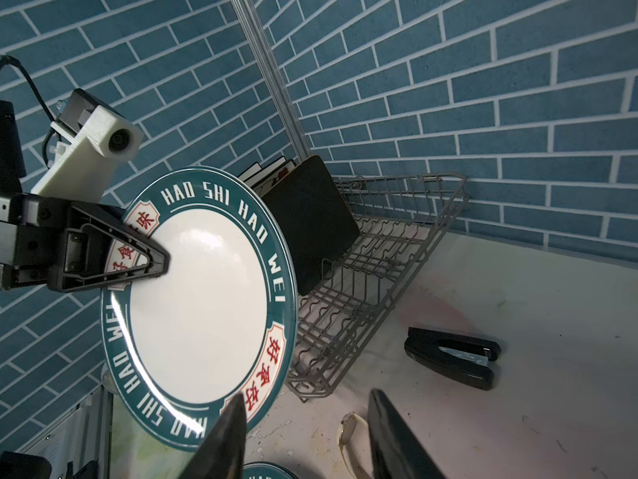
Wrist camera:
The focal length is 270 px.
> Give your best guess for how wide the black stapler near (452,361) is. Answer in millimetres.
I'd say 50 millimetres.
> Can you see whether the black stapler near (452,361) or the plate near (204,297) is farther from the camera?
That's the black stapler.
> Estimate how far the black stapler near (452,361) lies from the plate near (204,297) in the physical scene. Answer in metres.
About 0.298 metres, straight-line.
